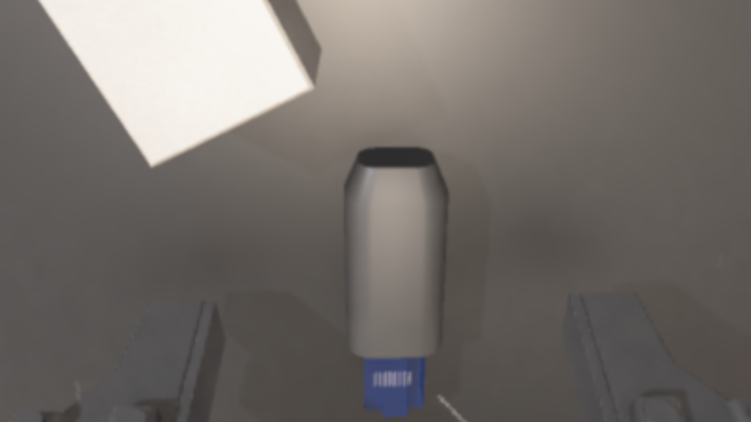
L/R offset from the gripper to the cube: left by 27 millimeters
pixel column 580, row 17 left or right of hand: right
pixel column 316, row 8 side relative to gripper (left/right): left
